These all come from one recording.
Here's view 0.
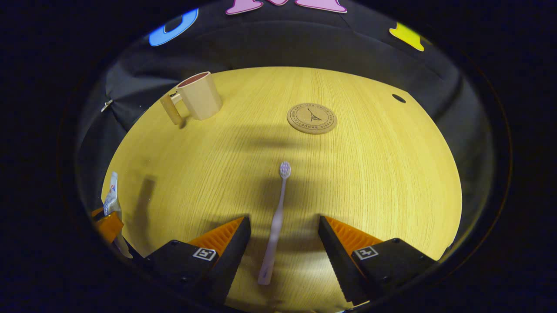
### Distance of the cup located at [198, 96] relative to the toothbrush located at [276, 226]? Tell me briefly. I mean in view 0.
Straight line: 28.5cm.

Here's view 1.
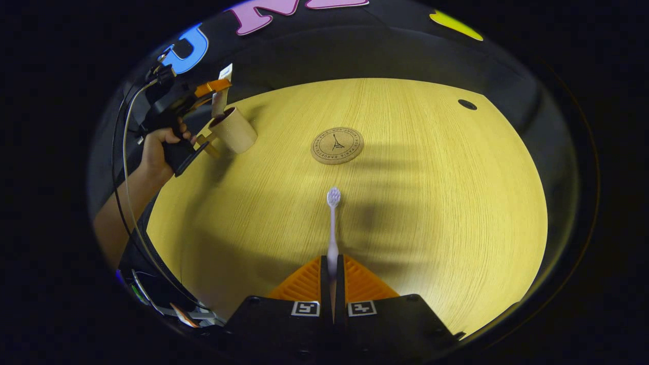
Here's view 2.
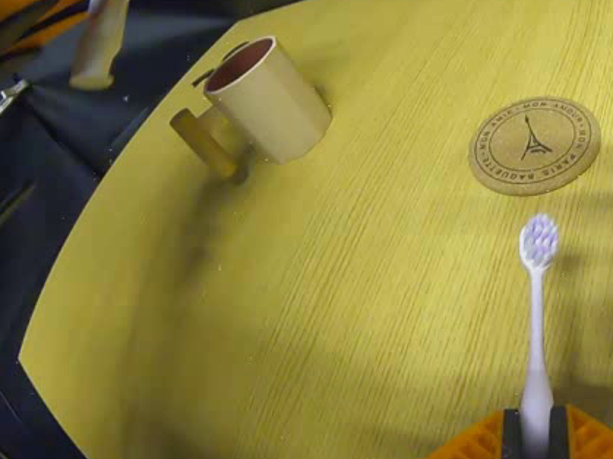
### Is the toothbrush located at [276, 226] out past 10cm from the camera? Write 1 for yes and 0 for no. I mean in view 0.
1

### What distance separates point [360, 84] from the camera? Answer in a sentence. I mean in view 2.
It's roughly 45.4cm from the lens.

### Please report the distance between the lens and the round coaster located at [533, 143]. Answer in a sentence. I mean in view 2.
The depth is 28.3cm.

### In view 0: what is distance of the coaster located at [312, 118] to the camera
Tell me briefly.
About 23.9cm from the camera.

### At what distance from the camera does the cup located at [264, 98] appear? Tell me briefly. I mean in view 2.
38.7cm or so.

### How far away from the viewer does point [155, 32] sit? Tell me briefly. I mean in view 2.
83.2cm, roughly.

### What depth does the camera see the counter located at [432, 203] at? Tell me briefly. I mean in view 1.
18.0cm.

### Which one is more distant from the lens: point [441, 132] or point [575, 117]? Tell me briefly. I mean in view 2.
Probably point [441, 132].

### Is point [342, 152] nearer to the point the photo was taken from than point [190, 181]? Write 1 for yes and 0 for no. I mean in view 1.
1

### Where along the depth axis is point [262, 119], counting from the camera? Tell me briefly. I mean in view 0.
24.9cm, roughly.

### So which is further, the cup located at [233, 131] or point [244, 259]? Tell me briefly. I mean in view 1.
The cup located at [233, 131], by depth.

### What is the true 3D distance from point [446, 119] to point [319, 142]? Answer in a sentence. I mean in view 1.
They're about 27.2cm apart.

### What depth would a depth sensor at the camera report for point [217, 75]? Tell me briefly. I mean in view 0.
Somewhere near 42.7cm.

